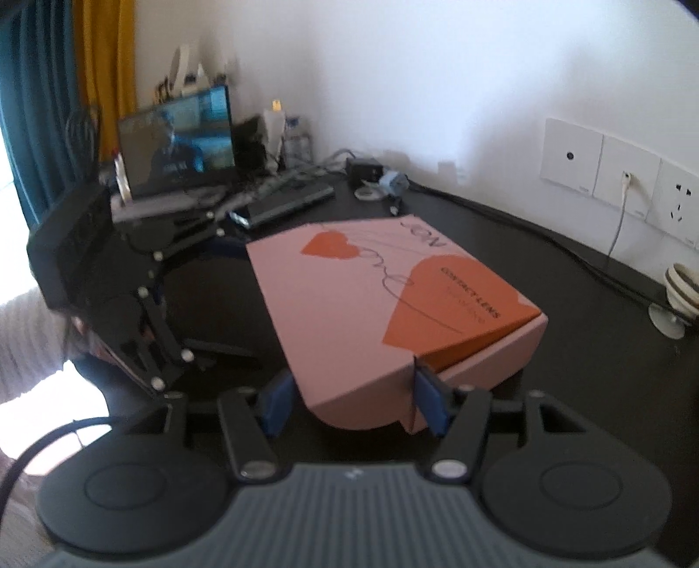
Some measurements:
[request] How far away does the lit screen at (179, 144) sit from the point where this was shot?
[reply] Maybe 65.1 cm.
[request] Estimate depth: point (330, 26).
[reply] That's 49.5 cm.
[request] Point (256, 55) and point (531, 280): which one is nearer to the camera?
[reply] Closer: point (531, 280)
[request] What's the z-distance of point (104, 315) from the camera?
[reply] That's 17.1 cm.
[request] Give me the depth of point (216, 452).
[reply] Maybe 19.0 cm.
